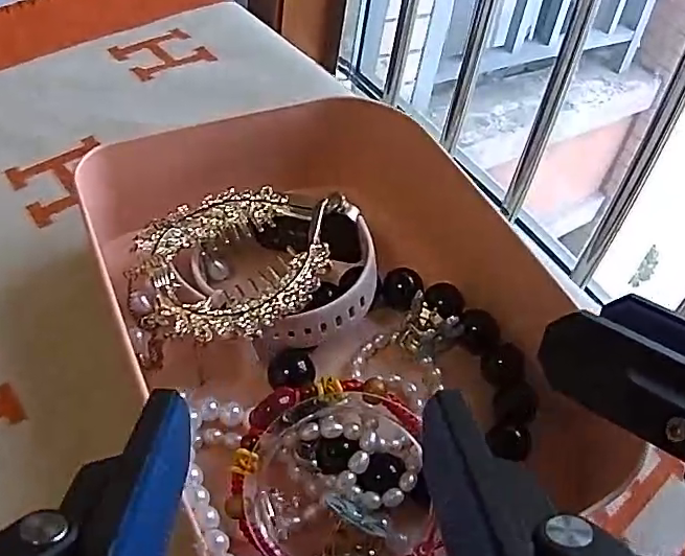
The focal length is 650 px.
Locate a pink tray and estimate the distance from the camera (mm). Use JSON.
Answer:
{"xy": [260, 134], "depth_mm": 237}

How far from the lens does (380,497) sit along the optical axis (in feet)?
0.57

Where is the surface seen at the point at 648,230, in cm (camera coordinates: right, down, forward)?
(30.0, -4.3, 57.7)

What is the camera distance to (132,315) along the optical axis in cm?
20.8

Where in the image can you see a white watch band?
[340,310]

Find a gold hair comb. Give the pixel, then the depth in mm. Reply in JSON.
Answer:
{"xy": [237, 259], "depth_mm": 238}

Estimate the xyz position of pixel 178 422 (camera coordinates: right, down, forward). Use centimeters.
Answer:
(-2.9, 2.6, 10.9)

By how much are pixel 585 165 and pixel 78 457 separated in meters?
0.59

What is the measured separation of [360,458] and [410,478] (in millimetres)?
15

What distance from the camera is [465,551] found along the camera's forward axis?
3.39 inches

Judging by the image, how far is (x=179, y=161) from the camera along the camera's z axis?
0.23 metres

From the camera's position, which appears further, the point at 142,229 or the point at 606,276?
the point at 606,276

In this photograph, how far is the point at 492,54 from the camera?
2.265 ft

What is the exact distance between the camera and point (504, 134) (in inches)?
29.68

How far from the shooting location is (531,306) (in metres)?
0.20

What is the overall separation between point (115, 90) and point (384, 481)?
0.23m

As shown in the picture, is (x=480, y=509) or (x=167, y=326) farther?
(x=167, y=326)

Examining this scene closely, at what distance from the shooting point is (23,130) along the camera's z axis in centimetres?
27.6

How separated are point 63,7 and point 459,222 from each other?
11.54 inches

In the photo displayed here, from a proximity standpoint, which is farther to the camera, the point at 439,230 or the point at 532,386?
the point at 439,230
